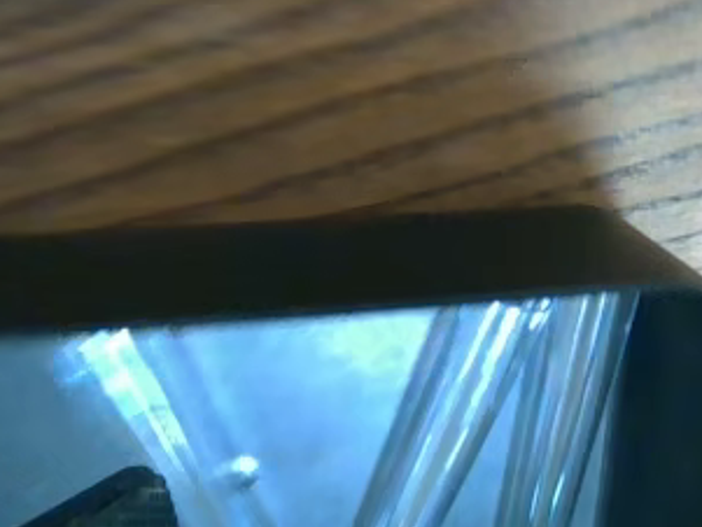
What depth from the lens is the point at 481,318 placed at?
149mm

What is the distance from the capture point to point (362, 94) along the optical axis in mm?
131

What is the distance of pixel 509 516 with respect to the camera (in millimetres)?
173

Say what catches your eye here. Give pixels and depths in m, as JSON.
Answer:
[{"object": "black tray", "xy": [691, 437], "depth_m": 0.130}]

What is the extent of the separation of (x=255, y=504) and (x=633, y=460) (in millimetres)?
83

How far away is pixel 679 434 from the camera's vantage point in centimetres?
13.4

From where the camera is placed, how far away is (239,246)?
0.133m

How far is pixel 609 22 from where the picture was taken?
0.125 metres

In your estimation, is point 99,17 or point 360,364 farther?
point 360,364

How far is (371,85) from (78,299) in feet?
0.185

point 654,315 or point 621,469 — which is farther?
point 621,469

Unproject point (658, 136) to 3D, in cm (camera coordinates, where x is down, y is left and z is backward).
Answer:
(-2.4, -5.7, -13.4)

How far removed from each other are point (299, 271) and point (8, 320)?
1.47 inches

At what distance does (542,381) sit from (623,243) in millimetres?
47

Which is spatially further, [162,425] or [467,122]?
[162,425]

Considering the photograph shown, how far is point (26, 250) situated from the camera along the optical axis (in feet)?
0.457

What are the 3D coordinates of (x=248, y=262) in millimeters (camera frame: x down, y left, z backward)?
(0, 15, -123)

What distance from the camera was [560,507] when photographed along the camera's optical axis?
171 mm
